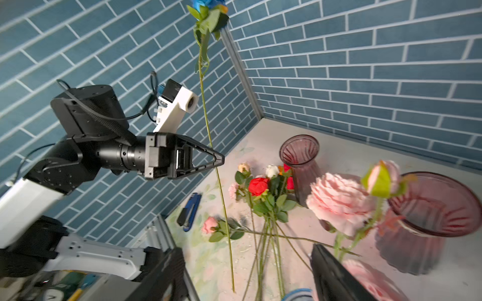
Suppose this photo were printed on window glass so it reads correctly from indoors. Seen from outdoors, is the pink rose @ (342, 204) to the right or left of the vase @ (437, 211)?
right
Would turning the camera to the left make the vase drift toward the edge of the frame?
yes
From the wrist camera's view, on which side of the gripper, left or right, could another object sit without sharing the pink rose @ (342, 204)'s side?
left
